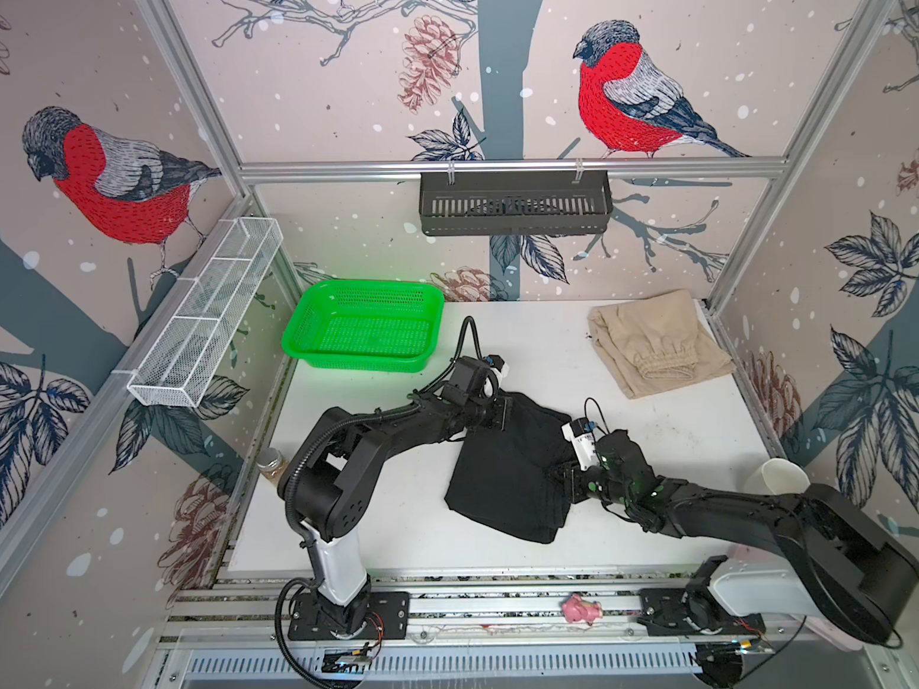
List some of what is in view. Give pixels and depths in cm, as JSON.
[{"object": "beige drawstring shorts", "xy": [650, 343], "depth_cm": 107.7}, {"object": "black shorts", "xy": [512, 480], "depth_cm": 87.9}, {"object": "green plastic perforated basket", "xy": [357, 325], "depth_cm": 119.0}, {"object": "pink toy figure", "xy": [576, 609], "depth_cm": 72.3}, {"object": "white wire mesh shelf", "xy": [176, 372], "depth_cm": 70.4}, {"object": "black hanging slotted basket", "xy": [475, 203], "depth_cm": 107.4}]
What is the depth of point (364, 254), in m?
1.137
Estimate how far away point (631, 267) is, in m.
1.188
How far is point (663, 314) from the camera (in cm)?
114.3
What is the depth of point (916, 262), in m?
0.658
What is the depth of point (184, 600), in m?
0.777
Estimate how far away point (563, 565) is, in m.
0.810
